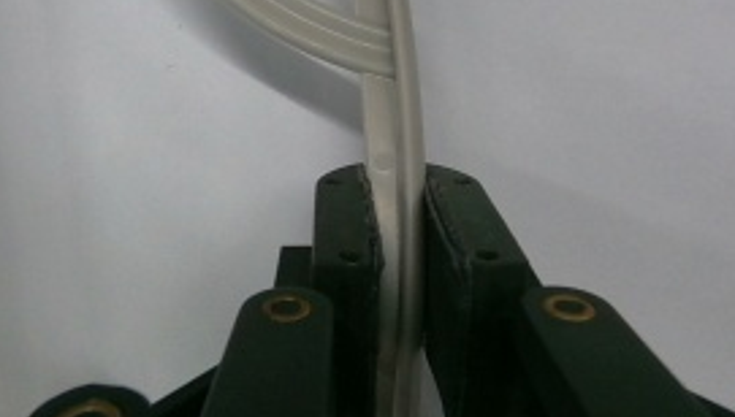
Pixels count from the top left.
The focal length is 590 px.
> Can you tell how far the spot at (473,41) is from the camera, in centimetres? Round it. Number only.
12
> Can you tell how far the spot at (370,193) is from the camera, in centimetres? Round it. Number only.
9
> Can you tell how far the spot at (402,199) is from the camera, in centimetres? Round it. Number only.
9
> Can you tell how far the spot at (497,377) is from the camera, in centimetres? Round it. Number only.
8
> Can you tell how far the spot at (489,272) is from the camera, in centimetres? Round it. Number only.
7
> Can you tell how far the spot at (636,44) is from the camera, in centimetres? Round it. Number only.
12
